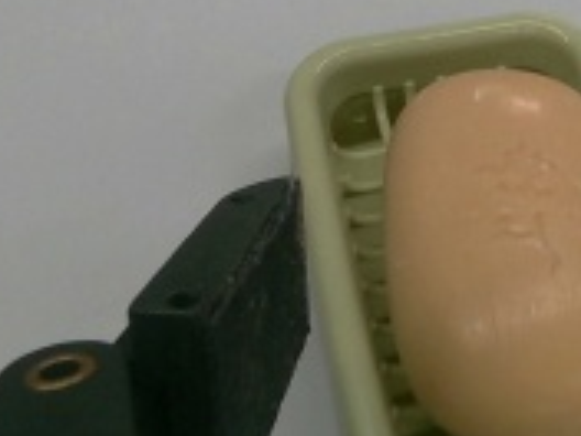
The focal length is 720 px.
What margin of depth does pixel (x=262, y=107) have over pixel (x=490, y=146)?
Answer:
about 7 centimeters
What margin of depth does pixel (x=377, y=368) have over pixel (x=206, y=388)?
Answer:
about 8 centimeters
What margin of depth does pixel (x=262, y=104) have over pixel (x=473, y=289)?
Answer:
about 9 centimeters
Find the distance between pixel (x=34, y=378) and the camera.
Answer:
about 7 centimeters
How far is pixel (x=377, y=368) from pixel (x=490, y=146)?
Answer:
about 5 centimeters
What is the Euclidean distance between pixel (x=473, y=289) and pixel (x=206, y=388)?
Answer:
about 8 centimeters
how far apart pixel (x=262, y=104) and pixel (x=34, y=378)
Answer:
about 16 centimeters
